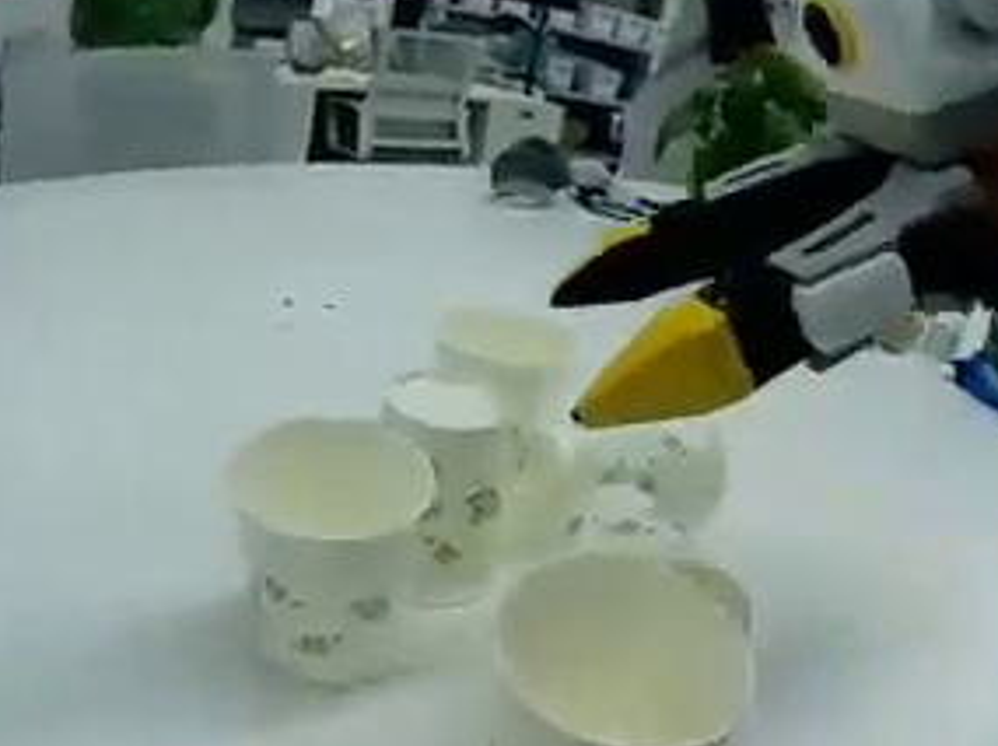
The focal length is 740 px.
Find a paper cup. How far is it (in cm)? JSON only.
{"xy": [449, 418], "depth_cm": 29.4}
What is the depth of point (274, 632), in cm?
25.7
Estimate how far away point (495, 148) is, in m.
3.200
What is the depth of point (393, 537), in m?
0.235
